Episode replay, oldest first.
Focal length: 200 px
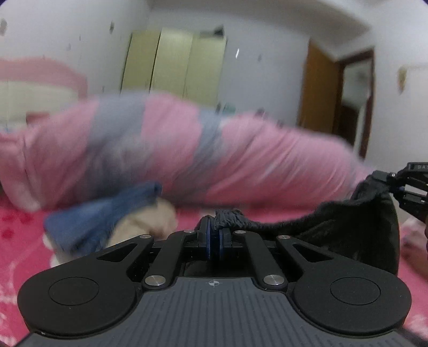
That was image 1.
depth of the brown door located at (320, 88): 2062 mm
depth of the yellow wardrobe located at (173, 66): 1790 mm
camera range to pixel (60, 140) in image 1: 351 mm
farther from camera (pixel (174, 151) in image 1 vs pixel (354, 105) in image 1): pixel (354, 105) in image 1
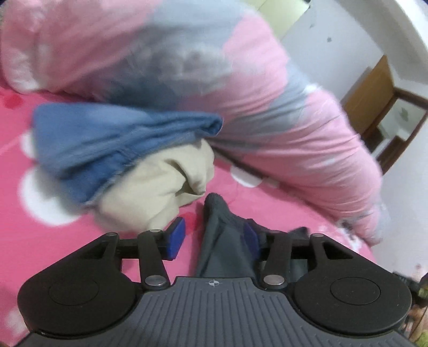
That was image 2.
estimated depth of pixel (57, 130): 182 mm
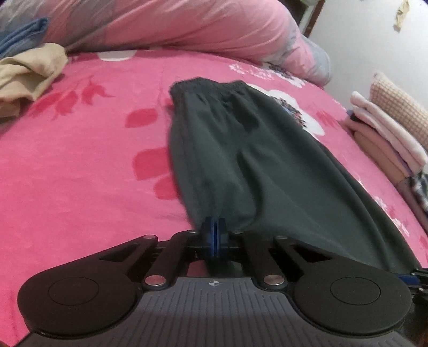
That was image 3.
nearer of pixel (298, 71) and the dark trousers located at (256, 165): the dark trousers located at (256, 165)
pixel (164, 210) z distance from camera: 160 mm
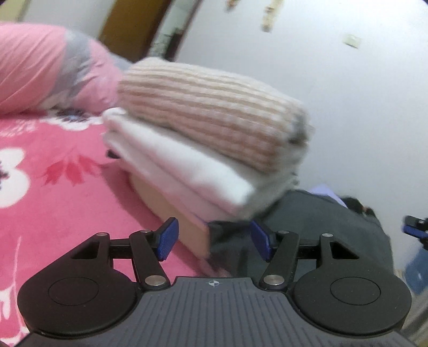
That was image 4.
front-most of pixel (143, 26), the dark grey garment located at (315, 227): the dark grey garment located at (315, 227)
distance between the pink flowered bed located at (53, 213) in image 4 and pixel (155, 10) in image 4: 2772 mm
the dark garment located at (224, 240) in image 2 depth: 265 mm
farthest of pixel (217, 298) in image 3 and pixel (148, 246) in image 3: pixel (148, 246) in image 3
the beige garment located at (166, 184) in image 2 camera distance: 217 mm
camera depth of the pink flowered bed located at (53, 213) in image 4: 192 mm
